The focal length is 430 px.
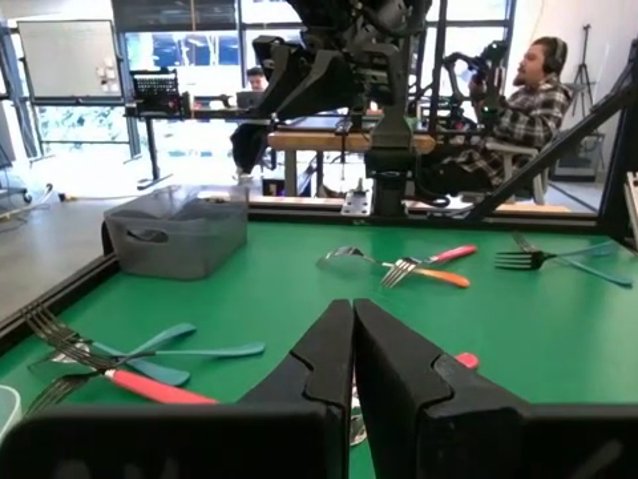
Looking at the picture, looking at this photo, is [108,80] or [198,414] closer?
[198,414]

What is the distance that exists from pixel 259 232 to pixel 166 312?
0.28 m

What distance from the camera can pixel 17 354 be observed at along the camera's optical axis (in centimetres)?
39.1

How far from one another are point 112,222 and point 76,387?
26.2 cm

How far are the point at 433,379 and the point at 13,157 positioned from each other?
5.14 metres

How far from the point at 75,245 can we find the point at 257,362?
320.9 cm

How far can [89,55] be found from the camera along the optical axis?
13.509 feet

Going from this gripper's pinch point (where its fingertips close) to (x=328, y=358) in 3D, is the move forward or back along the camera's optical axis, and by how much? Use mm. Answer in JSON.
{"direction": "back", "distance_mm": 38}

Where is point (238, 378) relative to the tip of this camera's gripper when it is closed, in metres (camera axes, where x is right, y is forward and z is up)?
(-0.077, 0.253, -0.098)

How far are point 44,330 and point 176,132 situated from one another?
4202mm

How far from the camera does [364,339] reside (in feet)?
0.28

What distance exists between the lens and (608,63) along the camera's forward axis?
3.82 metres

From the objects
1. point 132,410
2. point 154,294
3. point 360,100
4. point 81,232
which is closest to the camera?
point 132,410

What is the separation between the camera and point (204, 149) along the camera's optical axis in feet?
14.07

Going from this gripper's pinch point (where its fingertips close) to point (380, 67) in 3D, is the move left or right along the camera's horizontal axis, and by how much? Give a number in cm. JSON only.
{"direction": "right", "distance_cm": 4.9}

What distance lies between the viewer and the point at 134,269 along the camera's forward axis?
55.7 cm

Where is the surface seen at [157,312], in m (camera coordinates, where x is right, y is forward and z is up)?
(-0.178, 0.469, -0.080)

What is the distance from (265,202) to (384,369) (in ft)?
2.56

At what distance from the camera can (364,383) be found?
89 mm

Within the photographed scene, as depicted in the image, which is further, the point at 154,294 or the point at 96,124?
the point at 96,124

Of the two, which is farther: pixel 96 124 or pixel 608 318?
pixel 96 124

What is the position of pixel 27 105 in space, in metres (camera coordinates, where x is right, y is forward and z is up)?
(-2.893, 4.186, 1.324)

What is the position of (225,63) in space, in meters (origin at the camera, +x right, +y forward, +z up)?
(-0.913, 4.172, 1.711)

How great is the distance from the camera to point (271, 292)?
1.704 feet

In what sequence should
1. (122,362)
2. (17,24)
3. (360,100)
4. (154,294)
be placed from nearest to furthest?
(122,362) < (360,100) < (154,294) < (17,24)

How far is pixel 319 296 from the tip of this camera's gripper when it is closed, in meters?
0.40

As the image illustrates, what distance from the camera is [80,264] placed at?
2743mm
